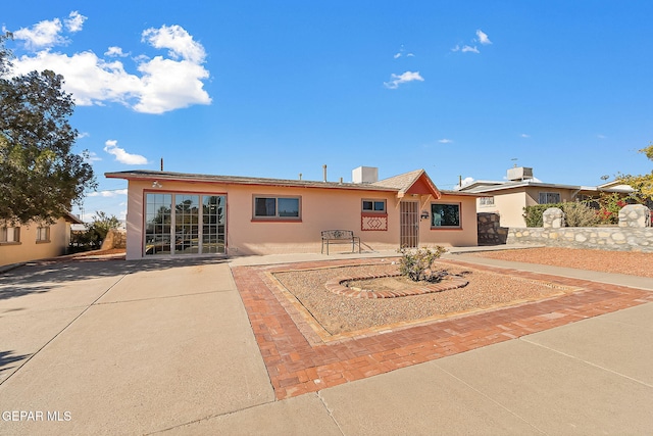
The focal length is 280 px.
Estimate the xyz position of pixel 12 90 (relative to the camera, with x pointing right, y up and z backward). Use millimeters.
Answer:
(-11365, 4620, -10305)

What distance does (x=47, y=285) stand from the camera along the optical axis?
6520 mm

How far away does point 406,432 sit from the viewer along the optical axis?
1.95m

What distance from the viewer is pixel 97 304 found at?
16.4 ft

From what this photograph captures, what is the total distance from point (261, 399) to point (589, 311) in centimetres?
507

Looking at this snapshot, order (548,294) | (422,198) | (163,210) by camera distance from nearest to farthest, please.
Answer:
(548,294), (163,210), (422,198)

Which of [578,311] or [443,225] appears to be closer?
[578,311]

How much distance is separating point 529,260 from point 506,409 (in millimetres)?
9787

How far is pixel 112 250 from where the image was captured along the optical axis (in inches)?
725

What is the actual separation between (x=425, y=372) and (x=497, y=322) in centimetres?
194

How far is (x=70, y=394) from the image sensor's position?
94.4 inches

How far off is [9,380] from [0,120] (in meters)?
12.6

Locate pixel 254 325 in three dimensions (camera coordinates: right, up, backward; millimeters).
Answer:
(-1013, -1509, -4008)

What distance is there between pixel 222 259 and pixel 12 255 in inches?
516

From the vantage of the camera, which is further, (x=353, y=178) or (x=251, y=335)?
(x=353, y=178)

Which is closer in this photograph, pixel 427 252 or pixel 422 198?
pixel 427 252

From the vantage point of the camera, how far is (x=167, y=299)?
17.3ft

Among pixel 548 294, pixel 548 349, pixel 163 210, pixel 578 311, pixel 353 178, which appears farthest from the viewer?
pixel 353 178

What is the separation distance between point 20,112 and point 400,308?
14962mm

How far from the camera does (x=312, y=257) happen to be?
10.7 metres

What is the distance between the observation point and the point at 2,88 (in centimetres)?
999

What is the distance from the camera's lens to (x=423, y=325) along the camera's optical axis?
12.9 ft

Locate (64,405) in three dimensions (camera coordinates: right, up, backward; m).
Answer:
(-2.09, -1.50, -2.27)
